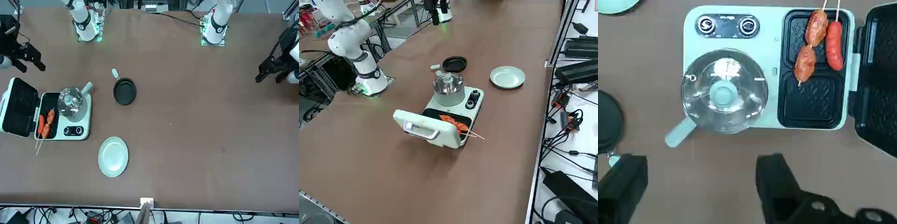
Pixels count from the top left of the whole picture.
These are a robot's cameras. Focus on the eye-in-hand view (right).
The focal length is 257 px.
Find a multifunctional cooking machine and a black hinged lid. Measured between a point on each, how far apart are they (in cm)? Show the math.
Multifunctional cooking machine: pixel (770, 17), depth ≈ 52.6 cm
Black hinged lid: pixel (893, 82), depth ≈ 43.1 cm
Offset in the image plane ≈ 23.2 cm
Depth offset = 52.6 - 43.1 = 9.5 cm
Straight-line distance = sqrt(offset in the image plane^2 + depth offset^2) = sqrt(23.2^2 + 9.5^2) = 25.1 cm
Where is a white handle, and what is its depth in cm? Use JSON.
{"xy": [681, 132], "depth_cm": 50.1}
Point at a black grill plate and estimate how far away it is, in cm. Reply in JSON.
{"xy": [813, 102], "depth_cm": 54.7}
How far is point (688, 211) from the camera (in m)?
0.644
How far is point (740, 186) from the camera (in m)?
0.629
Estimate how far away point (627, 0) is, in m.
0.578
